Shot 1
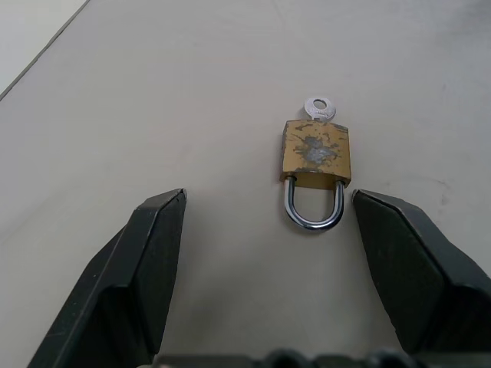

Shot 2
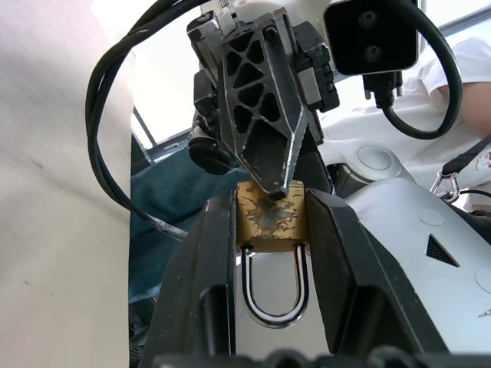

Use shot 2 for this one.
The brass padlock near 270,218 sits 0.092 m from the camera.
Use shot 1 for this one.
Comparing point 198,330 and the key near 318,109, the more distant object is the key near 318,109.
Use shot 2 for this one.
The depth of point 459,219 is 0.263 m.
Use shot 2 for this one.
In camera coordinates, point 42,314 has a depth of 0.164 m.
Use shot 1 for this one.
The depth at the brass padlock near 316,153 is 0.100 m.
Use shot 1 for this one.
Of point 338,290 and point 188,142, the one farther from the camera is point 188,142.
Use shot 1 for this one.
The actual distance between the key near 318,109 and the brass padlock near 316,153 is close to 0.029 m.
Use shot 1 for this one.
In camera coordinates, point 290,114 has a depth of 0.121 m.
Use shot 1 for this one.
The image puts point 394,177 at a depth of 0.106 m.
